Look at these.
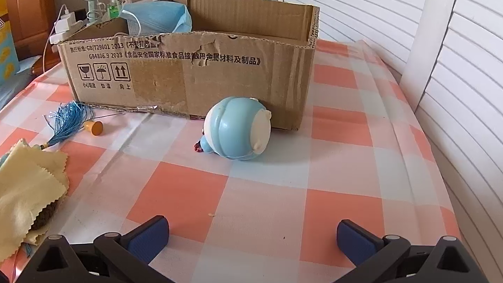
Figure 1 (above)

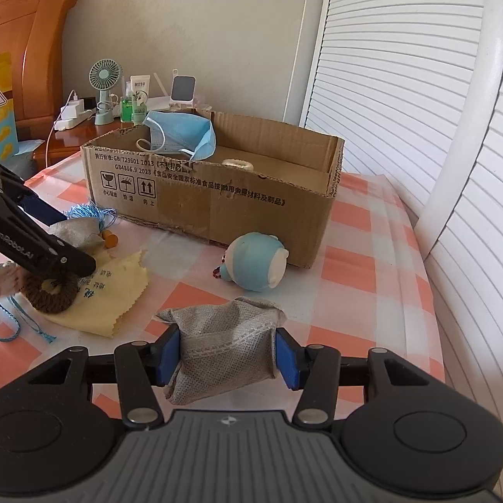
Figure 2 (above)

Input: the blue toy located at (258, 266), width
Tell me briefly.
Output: Somewhere near 4.8 centimeters.
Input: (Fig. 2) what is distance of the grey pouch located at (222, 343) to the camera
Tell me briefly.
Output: I'd say 13.1 centimeters.
